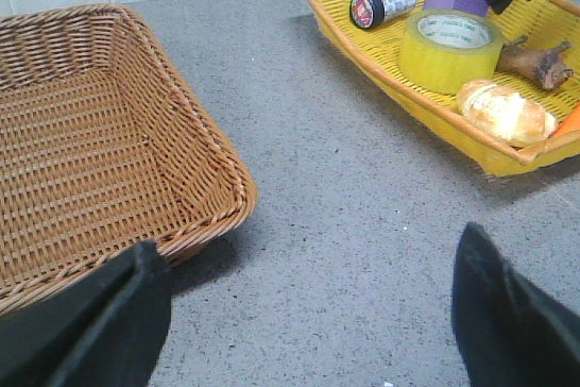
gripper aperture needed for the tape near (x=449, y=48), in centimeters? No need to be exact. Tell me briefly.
For the tape near (x=449, y=48), the width is 10 centimeters.

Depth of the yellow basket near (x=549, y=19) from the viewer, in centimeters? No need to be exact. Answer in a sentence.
The yellow basket near (x=549, y=19) lies at roughly 64 centimeters from the camera.

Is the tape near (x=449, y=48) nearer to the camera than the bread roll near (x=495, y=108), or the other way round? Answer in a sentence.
Looking at the bread roll near (x=495, y=108) and the tape near (x=449, y=48), what sits nearer the lens is the bread roll.

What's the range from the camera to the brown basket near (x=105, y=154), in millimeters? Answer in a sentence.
Looking through the camera, the brown basket near (x=105, y=154) is about 447 millimeters away.

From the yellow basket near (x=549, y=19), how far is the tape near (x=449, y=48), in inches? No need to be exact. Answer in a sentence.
The actual distance between the yellow basket near (x=549, y=19) and the tape near (x=449, y=48) is close to 7 inches.

